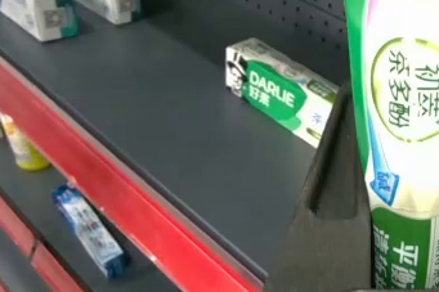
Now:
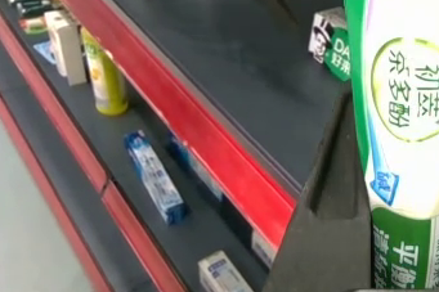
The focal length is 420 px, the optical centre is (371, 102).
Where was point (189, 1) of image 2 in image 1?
[97, 46]
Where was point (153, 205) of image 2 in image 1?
[91, 260]
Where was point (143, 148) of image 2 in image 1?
[74, 201]
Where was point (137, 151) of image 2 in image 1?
[66, 204]
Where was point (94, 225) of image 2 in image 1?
[32, 289]
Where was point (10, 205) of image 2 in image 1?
out of view
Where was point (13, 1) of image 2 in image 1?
out of view
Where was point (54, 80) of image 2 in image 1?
out of view
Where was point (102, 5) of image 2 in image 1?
out of view
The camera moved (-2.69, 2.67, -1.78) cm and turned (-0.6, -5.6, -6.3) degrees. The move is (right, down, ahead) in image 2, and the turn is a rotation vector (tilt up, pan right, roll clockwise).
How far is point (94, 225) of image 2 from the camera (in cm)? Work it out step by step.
In image 1: (32, 289)
Lens distortion: too large to triangulate
Depth ≈ 107.1 cm
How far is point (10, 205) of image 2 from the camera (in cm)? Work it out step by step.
In image 1: out of view, so can't triangulate
Depth ≈ 119.6 cm
